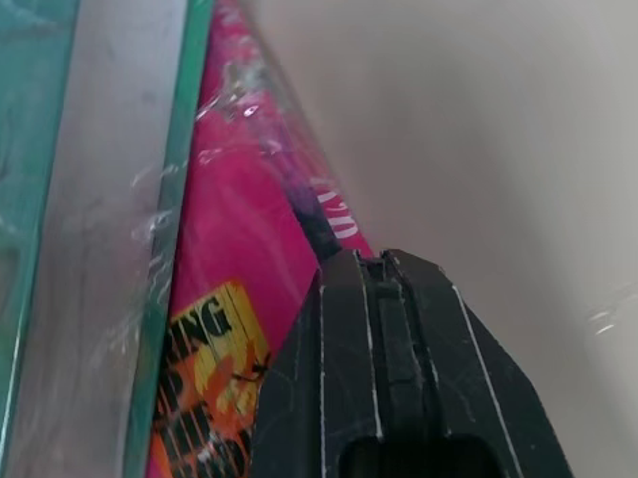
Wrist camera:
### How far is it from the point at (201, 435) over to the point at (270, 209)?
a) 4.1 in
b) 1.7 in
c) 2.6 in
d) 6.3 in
b

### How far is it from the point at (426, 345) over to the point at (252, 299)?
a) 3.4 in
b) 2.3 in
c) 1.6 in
c

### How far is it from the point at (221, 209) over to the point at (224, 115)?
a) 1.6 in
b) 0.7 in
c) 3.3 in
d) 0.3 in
b

